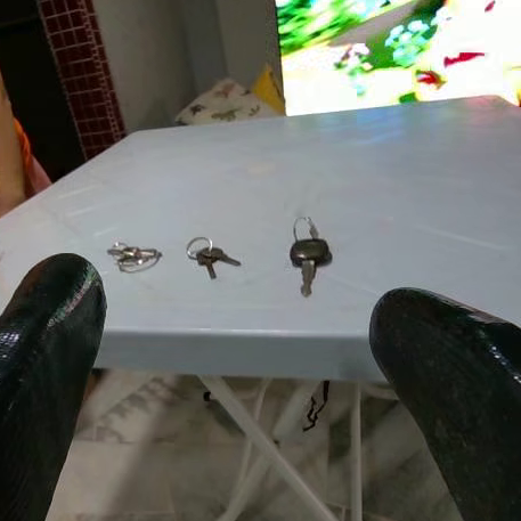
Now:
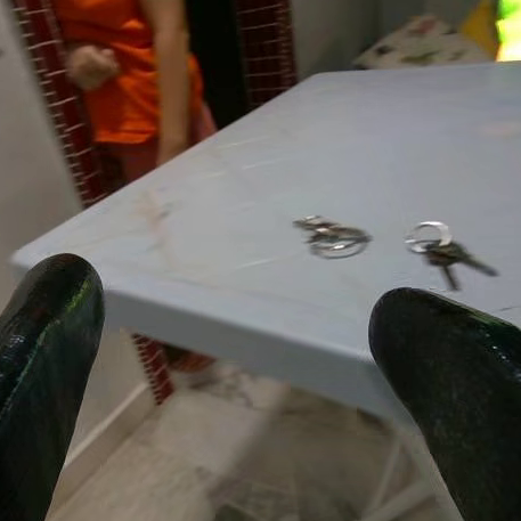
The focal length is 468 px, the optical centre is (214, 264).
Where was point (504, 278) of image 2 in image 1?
[245, 266]
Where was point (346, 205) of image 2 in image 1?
[148, 233]
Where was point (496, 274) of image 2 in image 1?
[240, 264]
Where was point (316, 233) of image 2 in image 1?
[123, 255]
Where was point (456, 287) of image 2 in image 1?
[215, 277]
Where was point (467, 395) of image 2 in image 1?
on the gripper
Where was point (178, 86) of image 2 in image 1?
[6, 148]
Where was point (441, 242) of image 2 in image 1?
[208, 249]
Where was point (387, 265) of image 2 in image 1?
[172, 270]
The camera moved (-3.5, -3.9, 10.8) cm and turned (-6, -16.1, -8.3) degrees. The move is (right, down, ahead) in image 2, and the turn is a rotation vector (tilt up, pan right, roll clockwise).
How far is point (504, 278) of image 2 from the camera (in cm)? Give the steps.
Same point in image 1: (245, 266)
Lens distortion: small
Without the rotation = (245, 266) rotated by (6, 16.1, 8.3) degrees = (386, 230)
Parallax in x = 386 - 504 = -118 px
Pixels from centre = 386 - 214 = 172 px
Depth = (focal length * move right - pixels from centre * move ahead) / parallax = (468 * (-3.5) - 172 * 10.8) / (-118) = (-1638 - 1857.6) / (-118) = -3495.6 / (-118) = 29.6 cm
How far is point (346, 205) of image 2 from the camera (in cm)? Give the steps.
Same point in image 1: (148, 233)
Lens distortion: small
Without the rotation = (148, 233) rotated by (6, 16.1, 8.3) degrees = (289, 183)
Parallax in x = 289 - 346 = -57 px
Pixels from centre = 289 - 214 = 75 px
Depth = (focal length * move right - pixels from centre * move ahead) / parallax = (468 * (-3.5) - 75 * 10.8) / (-57) = (-1638 - 810) / (-57) = -2448 / (-57) = 42.9 cm
